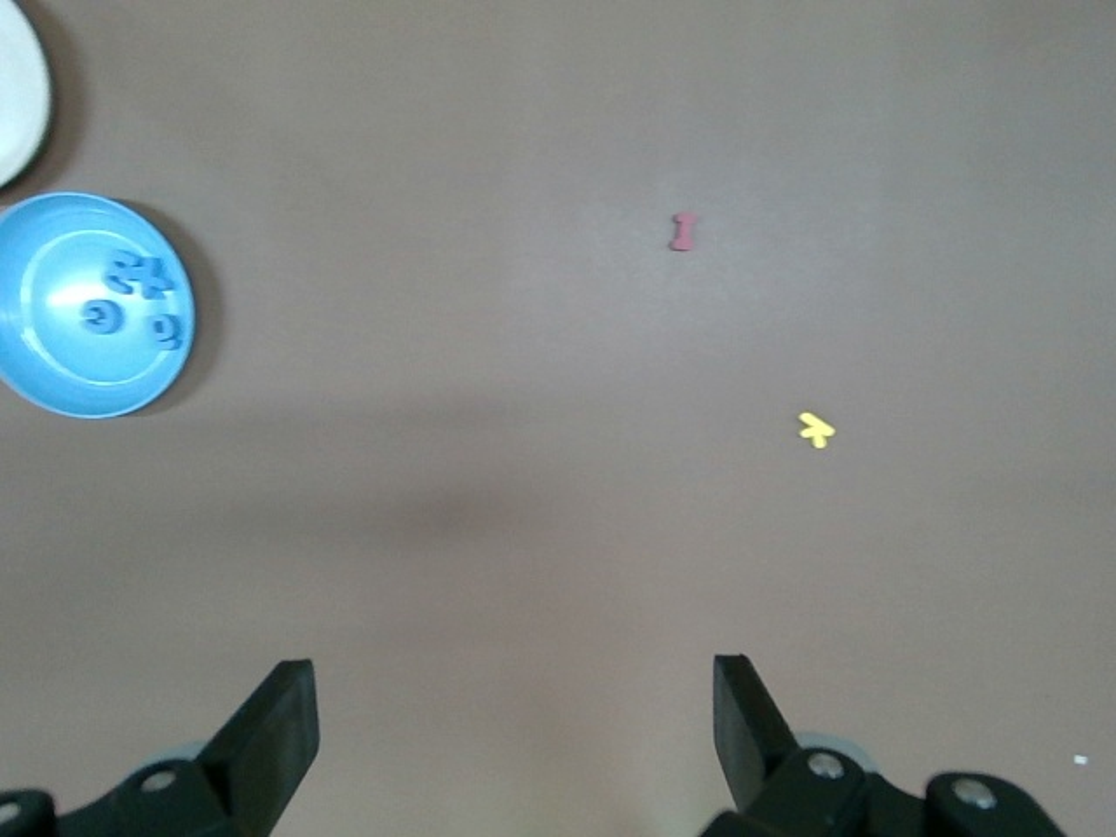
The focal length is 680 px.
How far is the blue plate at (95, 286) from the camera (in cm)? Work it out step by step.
True span ~ 19.5 cm
Opposite edges: (97, 196), (97, 417)
Span in the image = 417 - 196 = 221 px
Depth = focal length * true span / span in the image = 680 * 19.5 / 221 = 60.0 cm
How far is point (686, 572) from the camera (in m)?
0.65
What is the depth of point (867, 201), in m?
0.59
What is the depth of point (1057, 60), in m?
0.57
